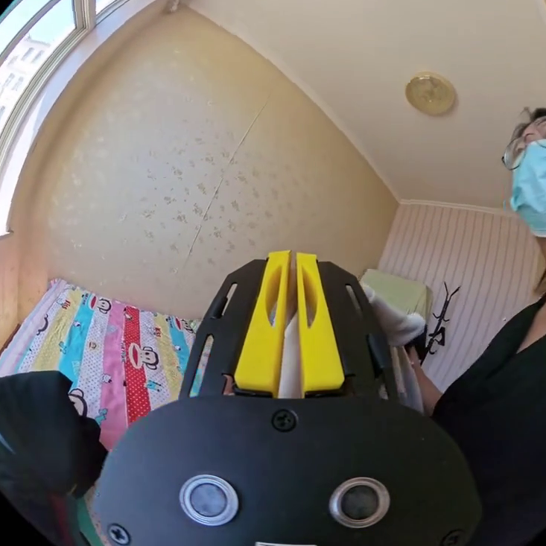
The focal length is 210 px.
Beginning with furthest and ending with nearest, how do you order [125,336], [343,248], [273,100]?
[343,248] > [273,100] > [125,336]

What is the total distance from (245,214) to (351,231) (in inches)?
45.70

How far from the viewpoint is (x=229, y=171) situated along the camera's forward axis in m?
1.311

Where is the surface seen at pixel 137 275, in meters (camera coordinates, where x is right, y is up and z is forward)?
(-0.867, -0.028, 1.195)

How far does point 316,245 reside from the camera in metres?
1.834

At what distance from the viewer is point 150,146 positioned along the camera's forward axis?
3.352 ft

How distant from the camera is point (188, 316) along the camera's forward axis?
1428 millimetres

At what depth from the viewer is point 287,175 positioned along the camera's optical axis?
1.521 metres

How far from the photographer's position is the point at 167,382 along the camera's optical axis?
78.4 cm

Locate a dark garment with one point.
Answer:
[38, 421]

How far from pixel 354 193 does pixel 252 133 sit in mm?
1181

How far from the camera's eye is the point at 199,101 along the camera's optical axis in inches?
41.44

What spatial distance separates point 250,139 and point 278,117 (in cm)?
31.6

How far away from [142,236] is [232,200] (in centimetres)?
63.8

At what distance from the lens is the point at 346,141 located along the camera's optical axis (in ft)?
5.576

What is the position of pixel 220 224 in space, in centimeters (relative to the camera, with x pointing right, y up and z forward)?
(-36.4, 32.4, 138.6)

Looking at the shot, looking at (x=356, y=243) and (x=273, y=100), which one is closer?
(x=273, y=100)

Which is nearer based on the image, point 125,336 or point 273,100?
point 125,336

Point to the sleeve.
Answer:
[291,361]
